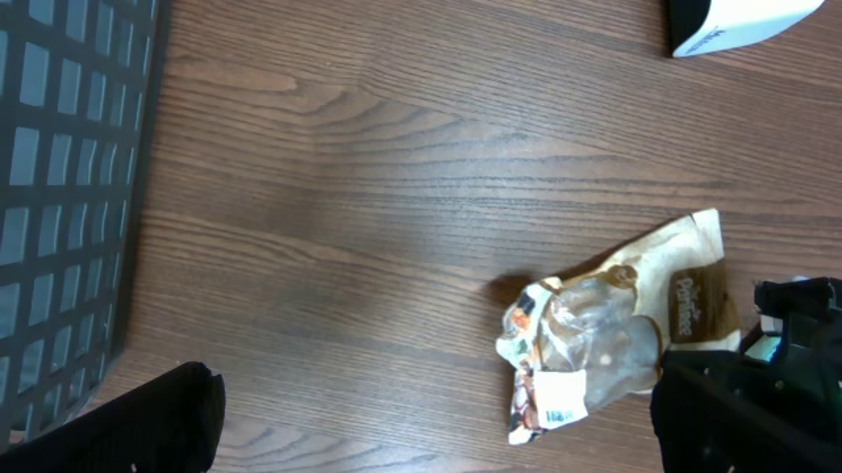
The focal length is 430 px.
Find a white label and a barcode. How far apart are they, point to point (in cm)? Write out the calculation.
White label: pixel (559, 386), depth: about 33.8 cm
Barcode: pixel (557, 415), depth: about 33.8 cm
Offset across the image: about 2.3 cm
Depth offset = 33.8 - 33.8 = 0.0 cm
Total distance = sqrt(offset across the image^2 + depth offset^2) = sqrt(2.3^2 + 0.0^2) = 2.3 cm
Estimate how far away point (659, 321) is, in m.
0.359
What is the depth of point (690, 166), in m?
0.360
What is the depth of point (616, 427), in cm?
38.0
